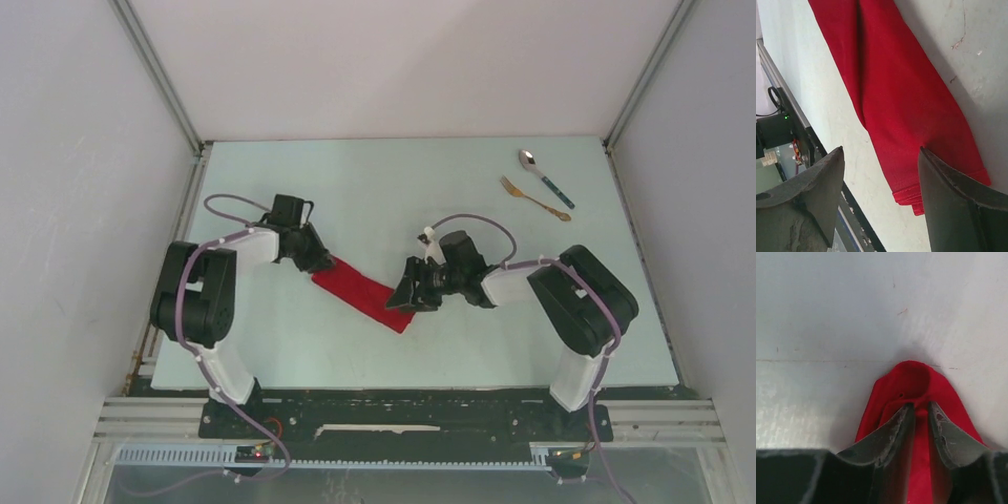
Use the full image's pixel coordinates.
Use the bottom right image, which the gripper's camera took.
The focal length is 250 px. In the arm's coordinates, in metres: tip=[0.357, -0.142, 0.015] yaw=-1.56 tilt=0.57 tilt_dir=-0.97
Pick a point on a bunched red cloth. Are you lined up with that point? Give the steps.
Bunched red cloth: pixel (913, 379)
Going straight down, the gripper lands at: (915, 406)
Gap right in the image ~ 0.000 m
Gap up in the image ~ 0.019 m
Image right, in the arm's axes = (cos(yaw), sin(yaw)) = (cos(-1.56), sin(-1.56)) = (0.011, -1.000)
Image up, in the arm's axes = (-sin(yaw), cos(yaw)) = (1.000, 0.011)
Move = gap right * image right + gap up * image up = 0.000 * (0.011, -1.000) + 0.019 * (1.000, 0.011) = (0.019, 0.000) m
Goal = tip + move = (0.357, -0.142) + (0.019, 0.000) = (0.376, -0.142) m
Distance to move = sqrt(0.019**2 + 0.000**2) = 0.019 m
Lined up (within 0.02 m)? 0.019 < 0.02, so yes
